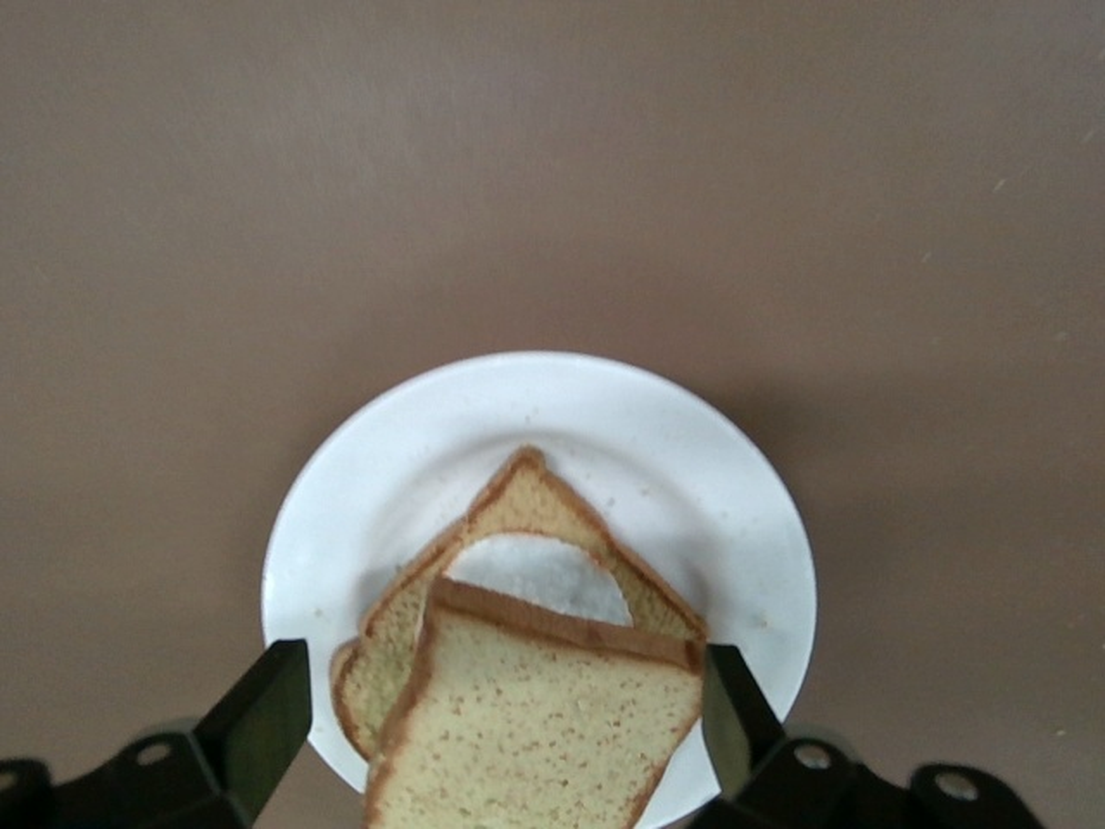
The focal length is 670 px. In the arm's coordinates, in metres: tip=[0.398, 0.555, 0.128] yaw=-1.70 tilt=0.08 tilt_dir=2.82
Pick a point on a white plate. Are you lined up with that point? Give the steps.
White plate: at (726, 501)
Spot straight below the gripper: (531, 513)
Offset right in the image ≈ 0.078 m
Offset up in the image ≈ 0.004 m
Image right, in the arm's axes = (cos(yaw), sin(yaw)) = (cos(-1.70), sin(-1.70)) = (-0.129, -0.992)
Image up, in the arm's axes = (-sin(yaw), cos(yaw)) = (0.992, -0.129)
Move = offset right × image right + offset up × image up = 0.078 × (-0.129, -0.992) + 0.004 × (0.992, -0.129) = (-0.006, -0.078) m
Target = tip + move = (0.398, 0.555) + (-0.006, -0.078) = (0.392, 0.477) m
Distance to move = √((-0.006)² + (-0.078)²) = 0.078 m
Lined up (within 0.02 m)? 0.078 ≥ 0.02, so no
